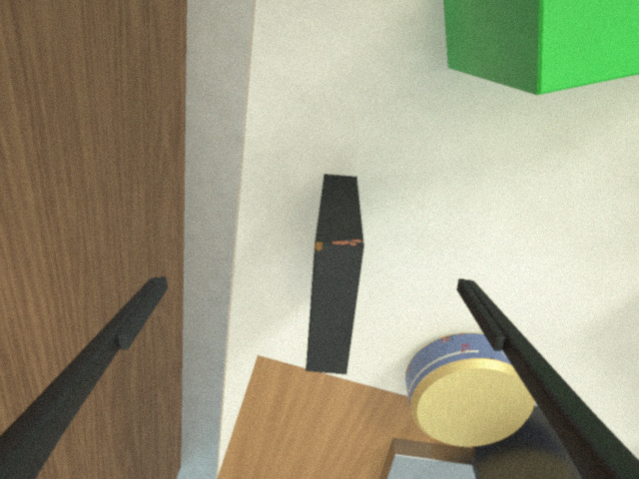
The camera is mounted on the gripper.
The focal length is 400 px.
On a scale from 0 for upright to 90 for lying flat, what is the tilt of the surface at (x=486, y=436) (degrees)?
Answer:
90 degrees.
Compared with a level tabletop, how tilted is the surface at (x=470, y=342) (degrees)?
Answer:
90 degrees.
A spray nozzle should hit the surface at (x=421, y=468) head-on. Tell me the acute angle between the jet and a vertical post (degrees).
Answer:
0 degrees.
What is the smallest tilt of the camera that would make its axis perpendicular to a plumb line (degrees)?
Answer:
63 degrees.
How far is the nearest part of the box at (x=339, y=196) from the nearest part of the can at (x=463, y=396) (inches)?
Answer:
3.2 inches.
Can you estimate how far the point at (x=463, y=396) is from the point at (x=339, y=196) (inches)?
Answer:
6.6 inches.
